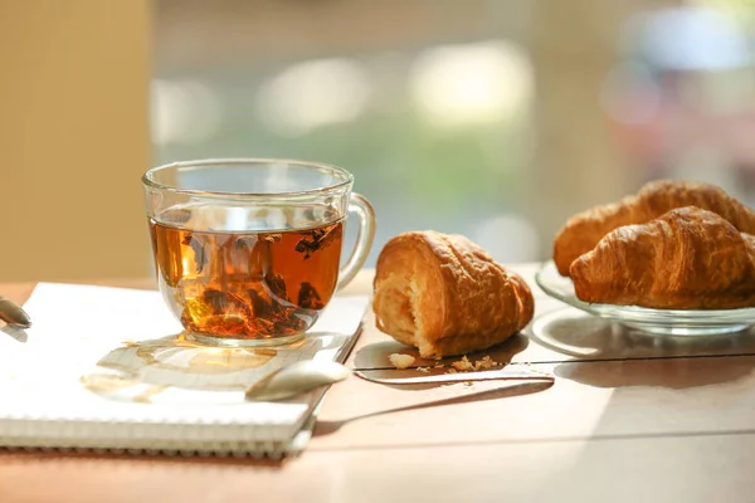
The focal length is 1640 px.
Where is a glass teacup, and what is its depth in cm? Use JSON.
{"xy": [253, 244], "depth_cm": 73.9}
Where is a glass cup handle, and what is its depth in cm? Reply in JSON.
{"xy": [361, 239], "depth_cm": 81.7}
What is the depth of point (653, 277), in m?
0.777
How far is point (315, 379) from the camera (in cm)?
68.5
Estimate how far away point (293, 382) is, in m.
0.678
